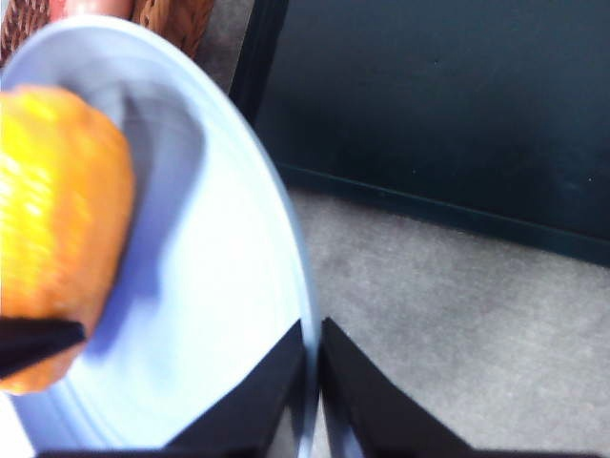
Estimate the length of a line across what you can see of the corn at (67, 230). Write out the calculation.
Actual size ≈ 7.7 cm
Opposite edges: (67, 92), (67, 318)
Size in the image = 318 - 92 = 226 px
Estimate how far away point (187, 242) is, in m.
0.15
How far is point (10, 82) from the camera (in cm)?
16.4
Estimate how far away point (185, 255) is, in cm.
15.4
